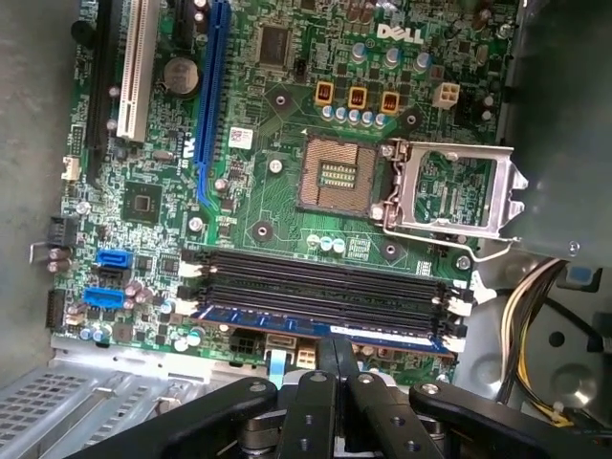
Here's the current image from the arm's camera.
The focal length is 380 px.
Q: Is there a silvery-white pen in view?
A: No
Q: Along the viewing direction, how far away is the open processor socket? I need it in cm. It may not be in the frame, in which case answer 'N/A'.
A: 21.7
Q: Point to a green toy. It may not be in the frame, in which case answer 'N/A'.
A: N/A
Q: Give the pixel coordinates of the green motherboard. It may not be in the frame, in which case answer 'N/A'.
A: (259,205)
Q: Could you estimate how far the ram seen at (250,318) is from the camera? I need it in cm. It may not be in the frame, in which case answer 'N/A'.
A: 20.5
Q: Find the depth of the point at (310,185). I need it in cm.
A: 21.7
